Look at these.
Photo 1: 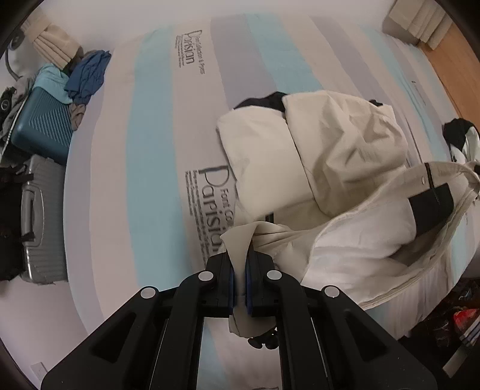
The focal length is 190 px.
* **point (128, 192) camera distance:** 15.2 in
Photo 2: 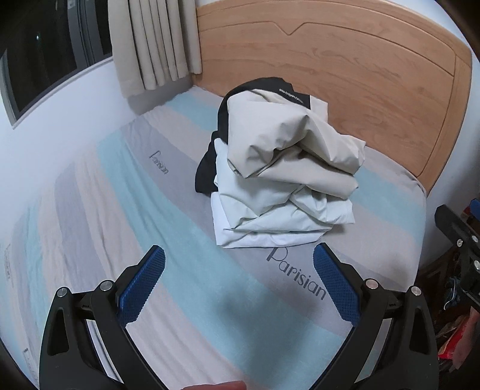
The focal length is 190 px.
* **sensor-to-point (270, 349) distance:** 8.0 in
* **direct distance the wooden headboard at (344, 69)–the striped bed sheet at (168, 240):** 26.1 in
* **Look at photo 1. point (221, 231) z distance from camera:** 13.9 in
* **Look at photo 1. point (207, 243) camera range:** 13.8 in
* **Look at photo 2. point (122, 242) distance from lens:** 14.3 in
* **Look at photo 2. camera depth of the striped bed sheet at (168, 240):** 14.1 in
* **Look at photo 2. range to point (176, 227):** 14.9 in
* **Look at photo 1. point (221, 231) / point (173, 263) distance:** 4.8 in
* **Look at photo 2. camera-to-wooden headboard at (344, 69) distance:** 15.2 in
